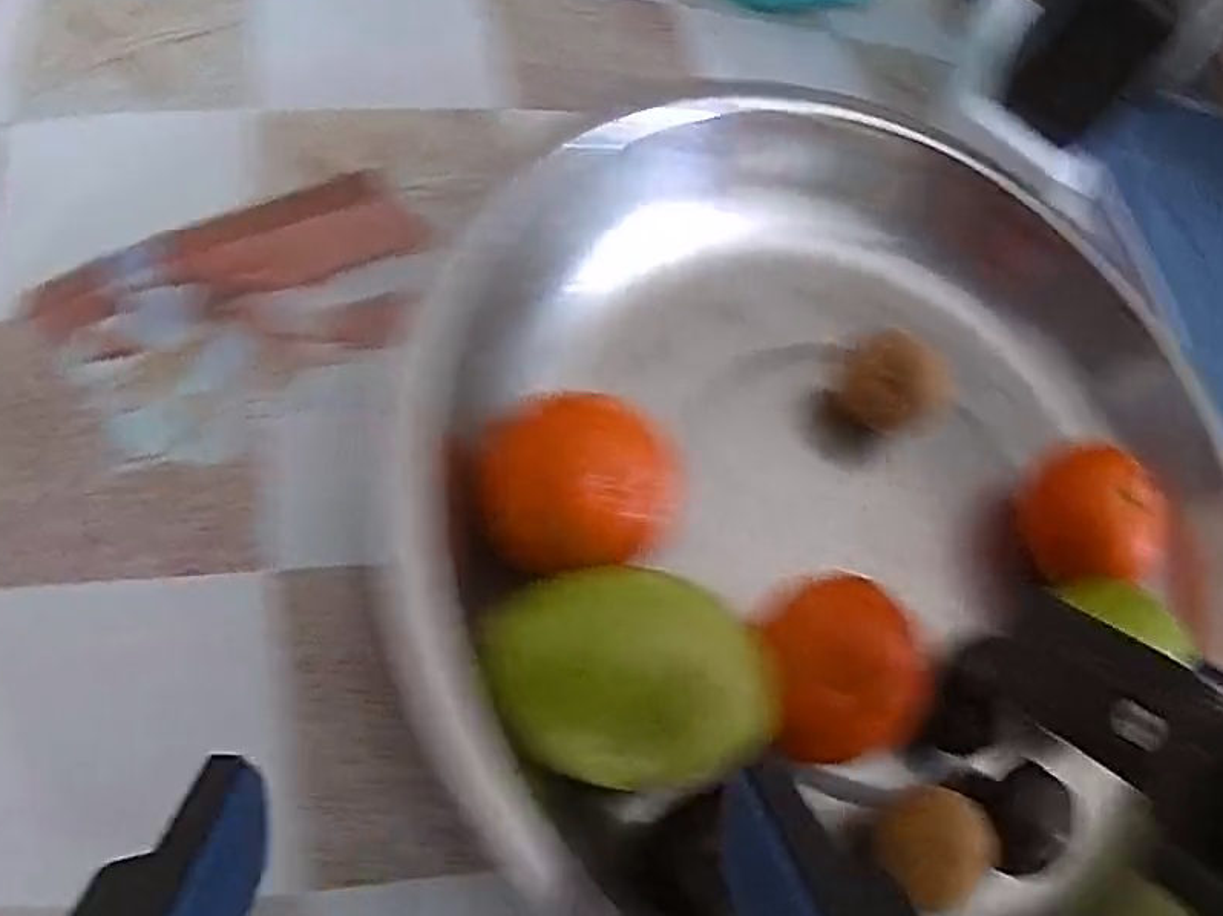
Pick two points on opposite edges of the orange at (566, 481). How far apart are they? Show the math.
Physical span ~ 3.7 cm
Endpoints: (475, 494), (677, 466)
Span in the image = sqrt((677 - 475)**2 + (494 - 466)**2) = 204 px
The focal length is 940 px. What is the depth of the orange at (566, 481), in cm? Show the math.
Depth = focal length * physical span / span in the image = 940 * 3.7 / 204 = 17.0 cm
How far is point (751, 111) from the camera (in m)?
0.21
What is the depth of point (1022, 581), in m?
0.21
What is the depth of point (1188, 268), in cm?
28.4
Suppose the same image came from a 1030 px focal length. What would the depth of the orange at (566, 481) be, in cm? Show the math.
Depth = focal length * physical span / span in the image = 1030 * 3.7 / 204 = 18.7 cm
